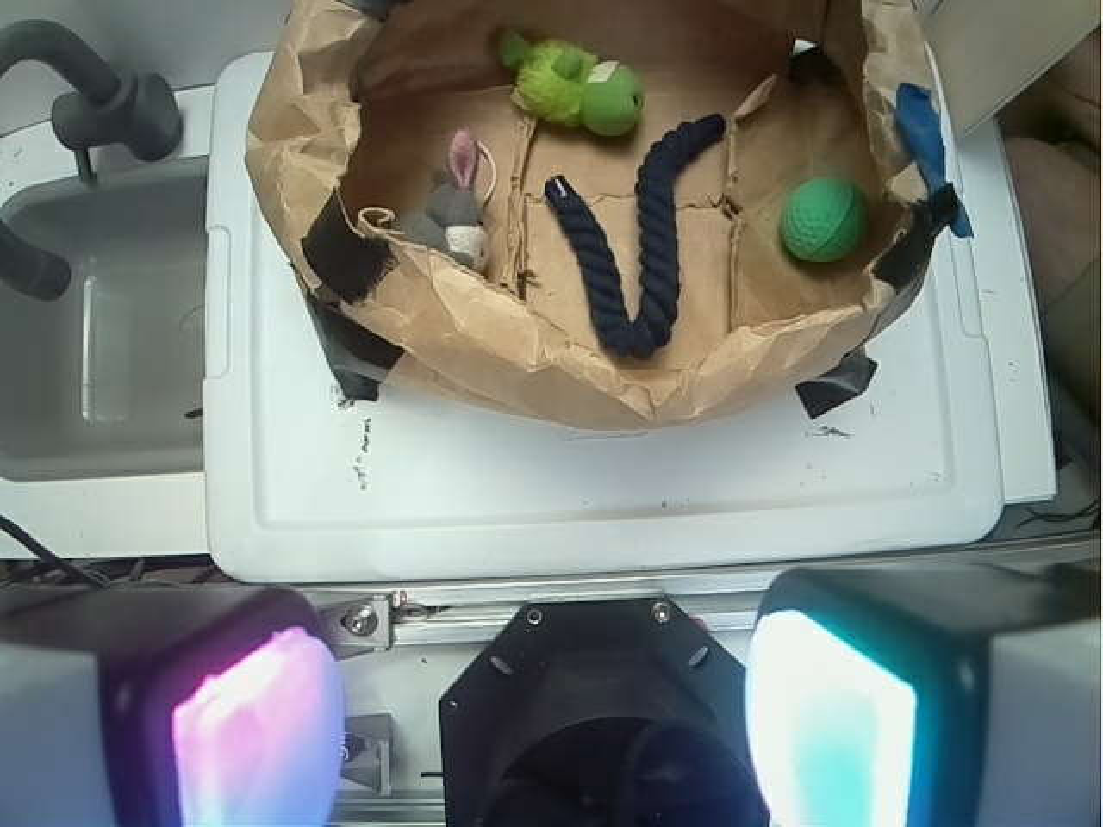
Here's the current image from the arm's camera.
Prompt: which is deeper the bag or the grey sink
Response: The grey sink.

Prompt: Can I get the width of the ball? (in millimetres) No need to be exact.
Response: 38 mm.

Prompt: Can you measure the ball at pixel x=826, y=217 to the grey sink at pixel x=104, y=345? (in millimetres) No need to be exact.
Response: 398 mm.

